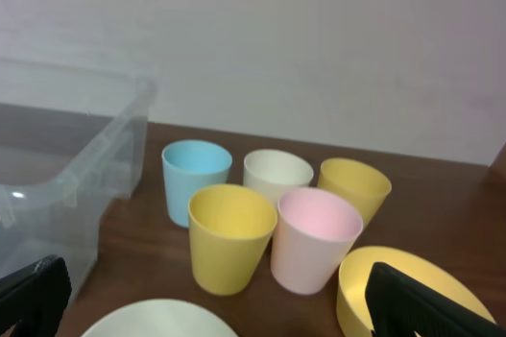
> Judging by the image, how wide do you think the yellow cup at <231, 212> is?
about 64 mm
> Need the yellow cup at <231, 212>'s length.
about 97 mm
> Depth reading at the light blue cup at <198, 159>?
about 368 mm
